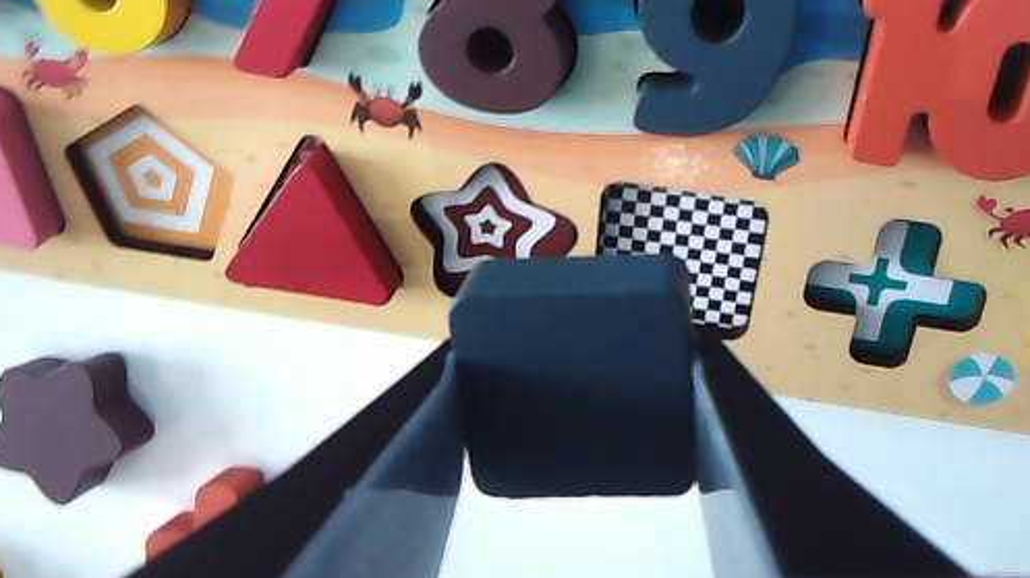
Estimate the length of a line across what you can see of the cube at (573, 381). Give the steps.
Actual size ~ 2.9 cm
Endpoints: (571, 258), (575, 497)
Size in the image = sqrt((575 - 571)**2 + (497 - 258)**2) = 239 px
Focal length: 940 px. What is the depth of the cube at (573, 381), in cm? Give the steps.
Depth = focal length * actual size / size in the image = 940 * 2.9 / 239 = 11.4 cm
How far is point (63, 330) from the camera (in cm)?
22.7
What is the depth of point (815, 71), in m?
0.173
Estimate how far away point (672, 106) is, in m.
0.172
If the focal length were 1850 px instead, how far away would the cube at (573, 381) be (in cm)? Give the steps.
Depth = focal length * actual size / size in the image = 1850 * 2.9 / 239 = 22.4 cm
